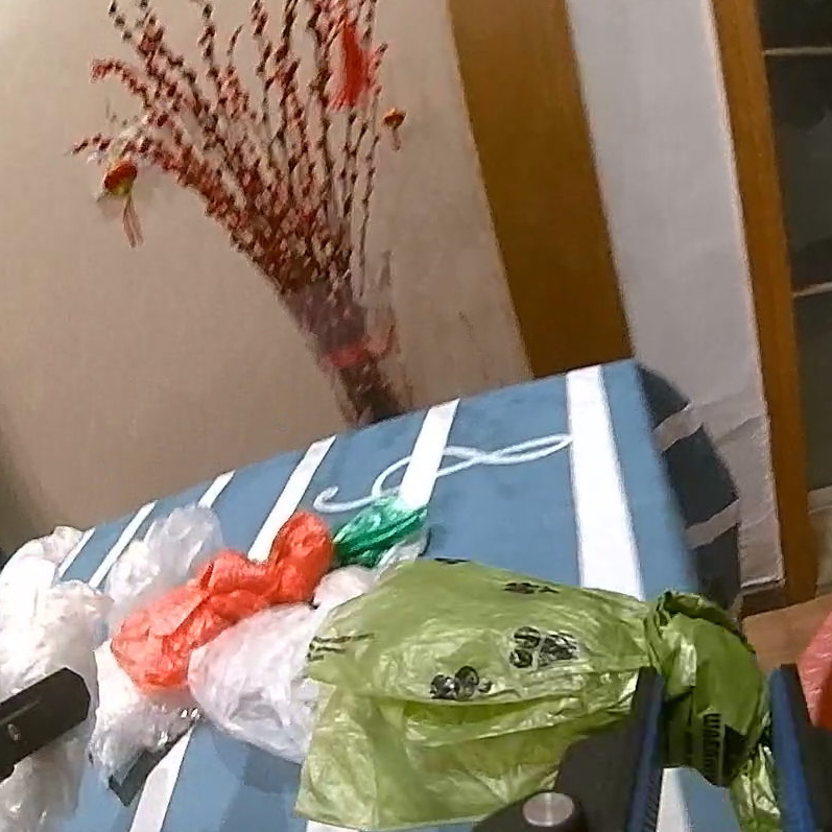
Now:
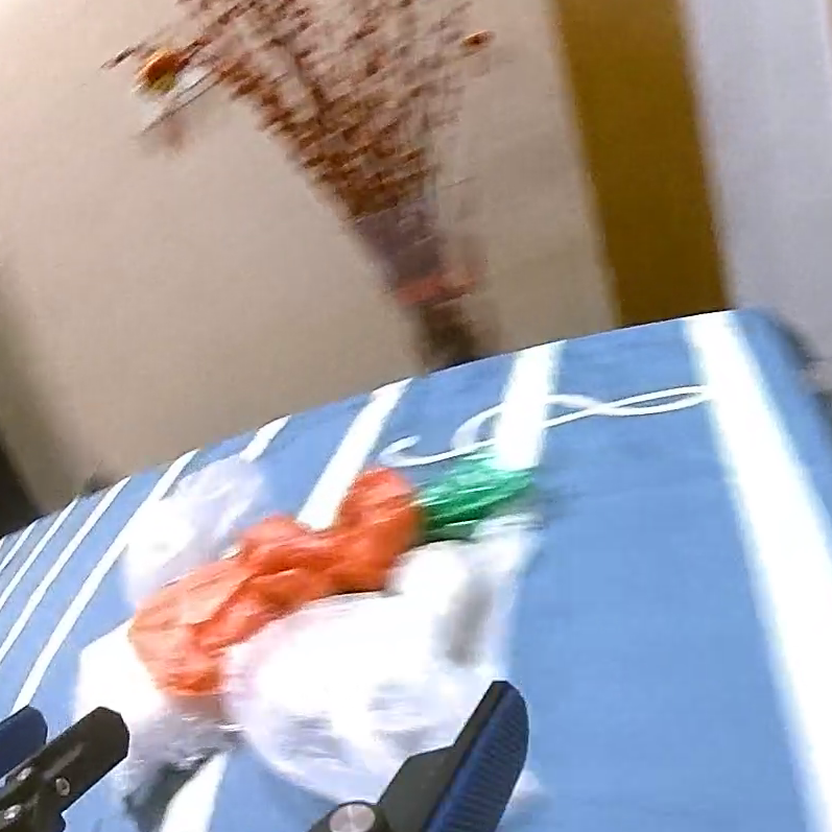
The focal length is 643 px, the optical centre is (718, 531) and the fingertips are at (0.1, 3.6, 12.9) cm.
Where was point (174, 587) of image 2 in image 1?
[147, 608]
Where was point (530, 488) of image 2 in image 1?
[423, 525]
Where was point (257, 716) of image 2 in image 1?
[212, 701]
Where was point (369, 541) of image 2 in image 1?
[295, 569]
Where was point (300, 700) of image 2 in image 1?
[245, 684]
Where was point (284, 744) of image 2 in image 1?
[233, 716]
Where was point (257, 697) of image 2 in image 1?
[212, 686]
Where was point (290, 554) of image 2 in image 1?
[236, 580]
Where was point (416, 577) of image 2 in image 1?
[331, 594]
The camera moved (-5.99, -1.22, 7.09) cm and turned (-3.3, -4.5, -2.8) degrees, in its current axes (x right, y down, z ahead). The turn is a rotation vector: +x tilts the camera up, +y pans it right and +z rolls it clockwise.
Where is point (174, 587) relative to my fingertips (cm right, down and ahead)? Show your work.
Same point in image 1: (147, 608)
Lens distortion: too large to triangulate
Estimated depth ≈ 21.2 cm
Right of the camera ≈ -24.6 cm
Down from the camera ≈ 2.5 cm
Offset = (right, down, depth) − fingertips = (-24.6, 2.5, 21.2) − (0.1, 3.6, 12.9) = (-24.7, -1.1, 8.3) cm
Between the fingers? no
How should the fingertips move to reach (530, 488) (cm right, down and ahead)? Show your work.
Same point in image 1: (423, 525)
Lens distortion: too large to triangulate
Estimated depth ≈ 30.0 cm
Right of the camera ≈ -9.0 cm
Down from the camera ≈ -2.1 cm
Offset = (right, down, depth) − fingertips = (-9.0, -2.1, 30.0) − (0.1, 3.6, 12.9) = (-9.1, -5.7, 17.1) cm
Between the fingers? no
